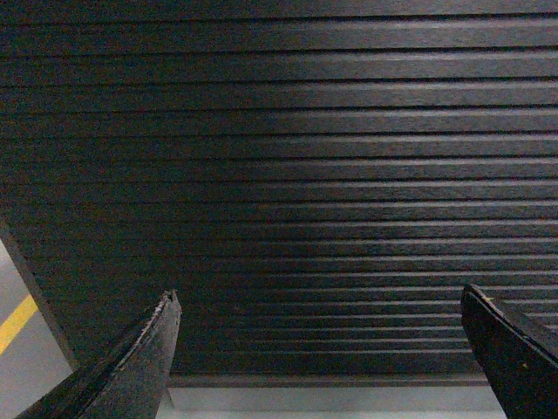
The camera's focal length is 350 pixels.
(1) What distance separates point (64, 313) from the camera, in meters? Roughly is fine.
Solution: I'd estimate 0.44m.
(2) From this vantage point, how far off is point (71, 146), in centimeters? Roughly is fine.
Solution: 33cm from the camera.
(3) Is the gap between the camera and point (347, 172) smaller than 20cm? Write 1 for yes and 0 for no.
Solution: 0
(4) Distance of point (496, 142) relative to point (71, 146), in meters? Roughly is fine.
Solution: I get 0.39m.
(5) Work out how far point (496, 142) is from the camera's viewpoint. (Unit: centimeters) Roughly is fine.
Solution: I'd say 32cm.
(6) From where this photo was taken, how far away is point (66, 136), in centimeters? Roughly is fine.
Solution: Looks like 32cm.
